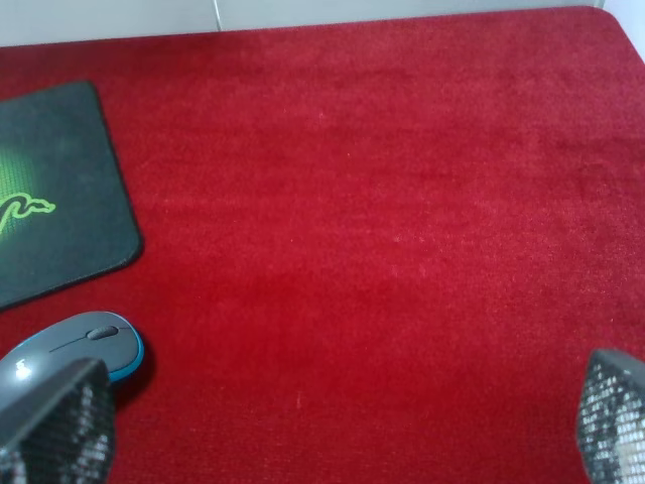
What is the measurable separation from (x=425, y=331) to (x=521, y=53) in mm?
345

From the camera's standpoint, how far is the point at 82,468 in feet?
0.37

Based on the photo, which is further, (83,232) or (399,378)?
(83,232)

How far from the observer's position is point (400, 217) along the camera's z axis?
0.48 m

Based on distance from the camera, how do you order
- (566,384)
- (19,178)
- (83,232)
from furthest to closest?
(19,178) → (83,232) → (566,384)

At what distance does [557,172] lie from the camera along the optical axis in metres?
0.51

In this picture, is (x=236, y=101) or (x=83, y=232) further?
(x=236, y=101)

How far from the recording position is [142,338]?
1.384ft

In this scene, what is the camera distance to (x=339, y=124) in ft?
1.83

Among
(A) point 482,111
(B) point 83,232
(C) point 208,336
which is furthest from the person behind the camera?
(A) point 482,111

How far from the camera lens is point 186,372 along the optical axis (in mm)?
404

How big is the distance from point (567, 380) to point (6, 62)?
61.1 centimetres

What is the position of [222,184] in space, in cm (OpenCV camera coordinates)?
(-8.6, -4.9, 51.6)

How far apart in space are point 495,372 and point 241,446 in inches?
6.51

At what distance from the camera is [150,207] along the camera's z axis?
1.645 ft

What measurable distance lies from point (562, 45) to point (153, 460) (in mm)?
536

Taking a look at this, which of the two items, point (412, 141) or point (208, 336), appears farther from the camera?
point (412, 141)

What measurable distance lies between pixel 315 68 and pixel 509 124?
0.650 feet

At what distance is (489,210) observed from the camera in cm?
48.4

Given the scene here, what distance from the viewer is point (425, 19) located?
2.183 feet

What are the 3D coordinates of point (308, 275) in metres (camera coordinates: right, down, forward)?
(-0.012, 0.024, 0.450)

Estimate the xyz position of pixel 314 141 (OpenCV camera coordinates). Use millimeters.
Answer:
(-9, -90, 546)

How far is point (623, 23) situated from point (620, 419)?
2.101ft
